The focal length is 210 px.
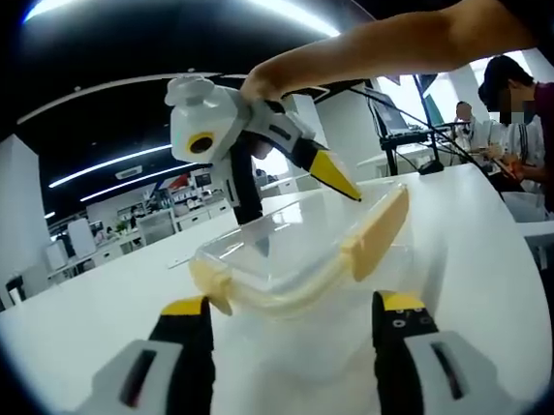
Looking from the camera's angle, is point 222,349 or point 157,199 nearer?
point 222,349

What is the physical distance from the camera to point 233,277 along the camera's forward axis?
0.316ft

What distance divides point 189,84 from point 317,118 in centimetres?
508.3

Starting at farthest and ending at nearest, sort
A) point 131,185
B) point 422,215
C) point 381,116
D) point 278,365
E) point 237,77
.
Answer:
point 131,185, point 237,77, point 381,116, point 422,215, point 278,365

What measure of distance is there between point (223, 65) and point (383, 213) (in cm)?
345.0

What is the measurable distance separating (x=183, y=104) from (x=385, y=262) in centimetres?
26.5

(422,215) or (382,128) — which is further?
(382,128)

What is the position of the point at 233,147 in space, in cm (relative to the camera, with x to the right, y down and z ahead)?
(-5.1, -7.0, 22.8)

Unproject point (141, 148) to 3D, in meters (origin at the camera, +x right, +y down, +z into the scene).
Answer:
(-3.354, -1.407, 4.061)

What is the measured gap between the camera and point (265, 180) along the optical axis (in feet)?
16.22

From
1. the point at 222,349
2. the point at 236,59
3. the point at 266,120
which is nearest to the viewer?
the point at 222,349

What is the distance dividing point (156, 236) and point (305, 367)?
2.28 meters

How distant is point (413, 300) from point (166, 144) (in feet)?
18.35

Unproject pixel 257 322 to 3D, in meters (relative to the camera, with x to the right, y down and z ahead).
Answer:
(-0.020, 0.109, 0.171)

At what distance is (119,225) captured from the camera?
4225mm

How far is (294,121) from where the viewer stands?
0.18 m

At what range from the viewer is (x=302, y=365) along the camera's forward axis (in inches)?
4.23

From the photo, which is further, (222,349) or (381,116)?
(381,116)

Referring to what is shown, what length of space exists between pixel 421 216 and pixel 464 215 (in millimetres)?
76

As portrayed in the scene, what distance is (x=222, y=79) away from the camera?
298.9cm

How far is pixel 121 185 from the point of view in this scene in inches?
177.56

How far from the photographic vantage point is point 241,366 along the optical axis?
0.12 metres

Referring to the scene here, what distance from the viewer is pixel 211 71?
8.558 ft
